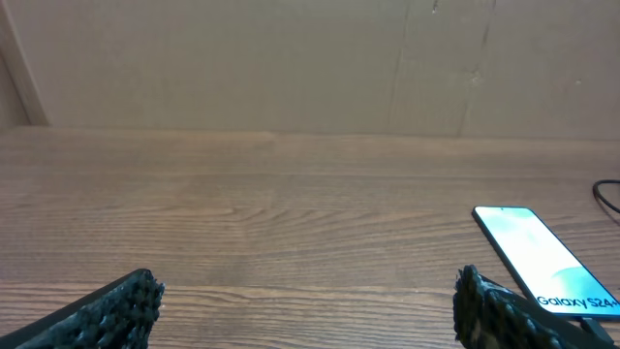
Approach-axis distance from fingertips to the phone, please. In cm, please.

15.7 cm.

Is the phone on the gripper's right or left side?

Right.

